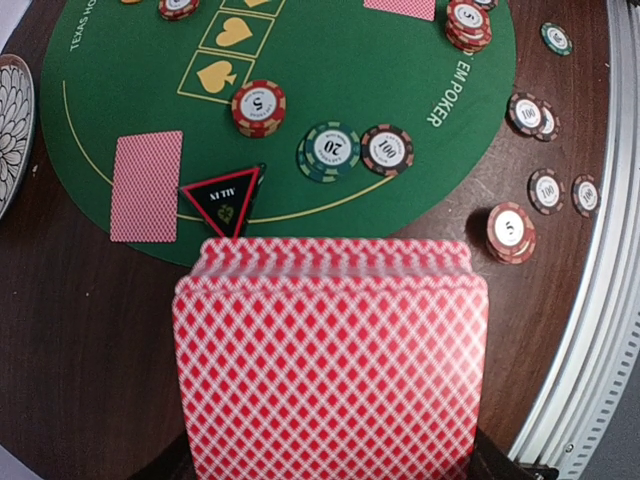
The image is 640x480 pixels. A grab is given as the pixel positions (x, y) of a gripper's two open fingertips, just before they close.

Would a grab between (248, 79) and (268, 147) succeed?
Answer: Yes

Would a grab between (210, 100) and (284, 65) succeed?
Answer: No

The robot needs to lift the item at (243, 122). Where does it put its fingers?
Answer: [[222, 129], [299, 93]]

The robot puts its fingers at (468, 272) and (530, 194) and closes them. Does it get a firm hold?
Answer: Yes

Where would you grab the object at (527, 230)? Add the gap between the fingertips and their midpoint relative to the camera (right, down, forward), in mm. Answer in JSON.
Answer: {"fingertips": [[500, 191], [505, 276]], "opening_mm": 67, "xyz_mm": [138, -13, 240]}

